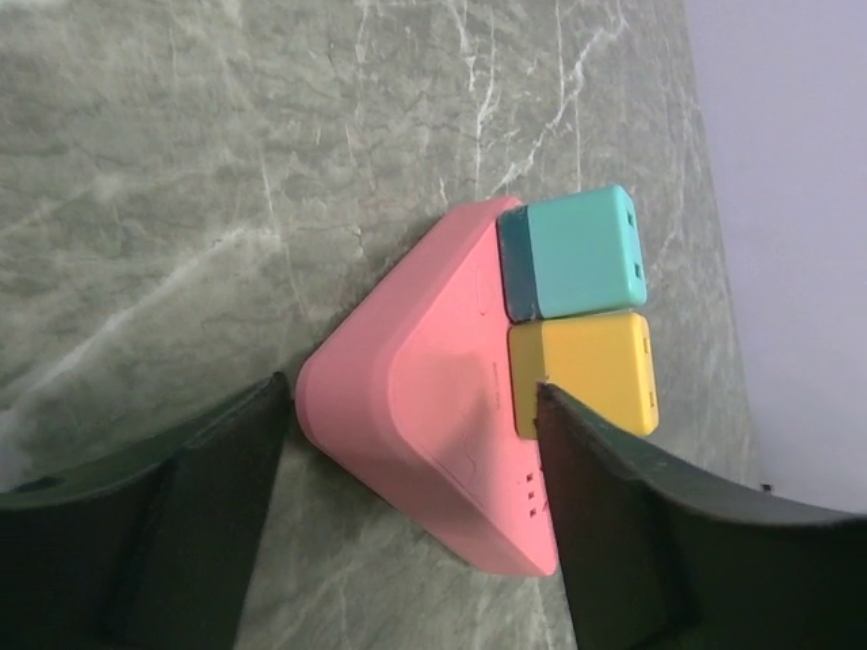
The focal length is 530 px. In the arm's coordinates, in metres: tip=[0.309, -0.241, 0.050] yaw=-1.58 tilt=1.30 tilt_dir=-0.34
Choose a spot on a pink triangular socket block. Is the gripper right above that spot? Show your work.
Pink triangular socket block: pixel (404, 396)
Spot straight below the gripper: (410, 391)
Gap right in the image ≈ -0.011 m
Gap up in the image ≈ -0.003 m
Image right, in the arm's axes = (cos(yaw), sin(yaw)) = (cos(-1.58), sin(-1.58)) = (-0.009, -1.000)
Image up, in the arm's axes = (-sin(yaw), cos(yaw)) = (1.000, -0.009)
Move = gap right * image right + gap up * image up = -0.011 * (-0.009, -1.000) + (-0.003) * (1.000, -0.009) = (-0.003, 0.011) m
Goal = tip + move = (0.309, -0.241) + (-0.003, 0.011) = (0.306, -0.230) m
Distance to move = sqrt((-0.003)^2 + 0.011^2) = 0.011 m
Lined up (within 0.02 m)? 0.011 < 0.02, so yes
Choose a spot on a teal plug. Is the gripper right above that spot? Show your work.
Teal plug: pixel (571, 249)
Spot straight below the gripper: (410, 391)
Gap right in the image ≈ 0.047 m
Gap up in the image ≈ 0.050 m
Image right, in the arm's axes = (cos(yaw), sin(yaw)) = (cos(-1.58), sin(-1.58)) = (-0.009, -1.000)
Image up, in the arm's axes = (-sin(yaw), cos(yaw)) = (1.000, -0.009)
Move = gap right * image right + gap up * image up = 0.047 * (-0.009, -1.000) + 0.050 * (1.000, -0.009) = (0.050, -0.047) m
Goal = tip + move = (0.309, -0.241) + (0.050, -0.047) = (0.359, -0.288) m
Distance to move = sqrt(0.050^2 + (-0.047)^2) = 0.069 m
Lined up (within 0.02 m)? 0.069 >= 0.02, so no
